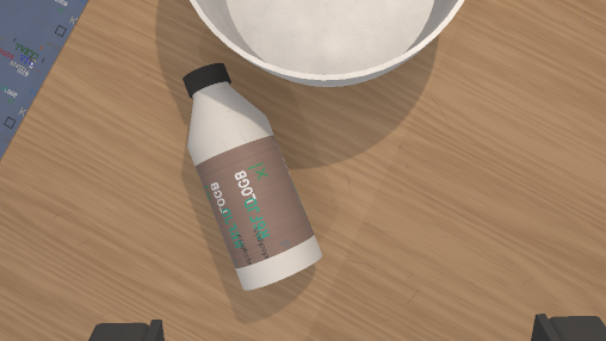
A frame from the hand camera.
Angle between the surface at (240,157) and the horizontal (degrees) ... 12
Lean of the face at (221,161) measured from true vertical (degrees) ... 78
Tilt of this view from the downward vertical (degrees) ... 4
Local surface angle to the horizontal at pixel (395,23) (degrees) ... 0
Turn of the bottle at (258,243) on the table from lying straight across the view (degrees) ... 68
